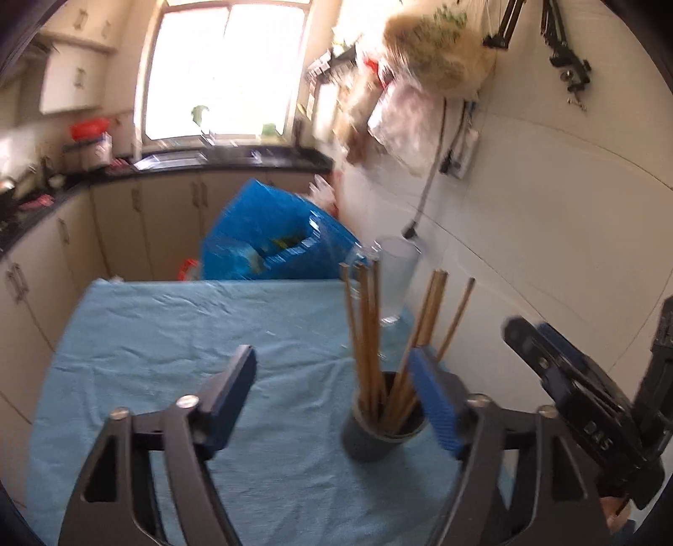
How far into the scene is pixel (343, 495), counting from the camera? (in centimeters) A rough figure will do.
22 centimeters
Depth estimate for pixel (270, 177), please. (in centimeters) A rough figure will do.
126 centimeters
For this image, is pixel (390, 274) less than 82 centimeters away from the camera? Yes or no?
Yes
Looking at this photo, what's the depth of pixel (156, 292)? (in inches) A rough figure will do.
17 inches
